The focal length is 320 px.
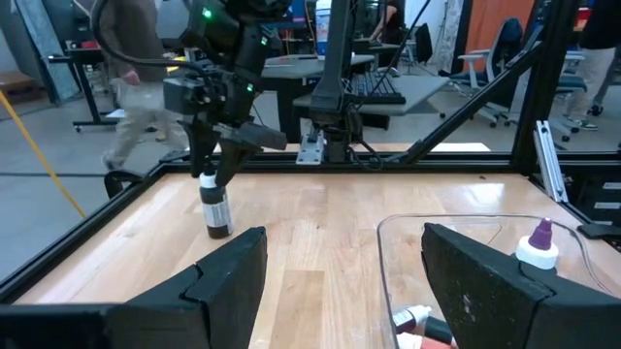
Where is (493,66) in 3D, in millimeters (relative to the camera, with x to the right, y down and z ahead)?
(1885, -1167, 3257)

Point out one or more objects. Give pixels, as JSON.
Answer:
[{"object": "person", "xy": [134, 31]}]

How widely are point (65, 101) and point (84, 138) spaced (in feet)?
7.06

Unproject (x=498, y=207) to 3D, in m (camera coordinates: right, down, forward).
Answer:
(0.296, 0.048, 0.500)

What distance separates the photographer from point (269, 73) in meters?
1.04

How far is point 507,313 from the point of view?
6.5 centimetres

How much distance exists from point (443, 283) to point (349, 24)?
1.812ft

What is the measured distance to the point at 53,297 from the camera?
35.8 cm

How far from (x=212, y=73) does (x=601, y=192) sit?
730mm

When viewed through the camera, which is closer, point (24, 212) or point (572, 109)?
point (24, 212)

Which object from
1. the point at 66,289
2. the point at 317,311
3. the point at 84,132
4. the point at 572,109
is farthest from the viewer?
the point at 84,132

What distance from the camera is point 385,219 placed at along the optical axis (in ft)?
1.58

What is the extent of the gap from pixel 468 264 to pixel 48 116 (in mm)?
6164

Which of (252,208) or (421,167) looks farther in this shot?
(421,167)

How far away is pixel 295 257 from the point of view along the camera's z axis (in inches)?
16.09

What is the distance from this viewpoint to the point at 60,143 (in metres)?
3.53

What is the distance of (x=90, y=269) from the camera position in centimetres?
40.1

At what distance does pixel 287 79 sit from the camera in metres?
0.98
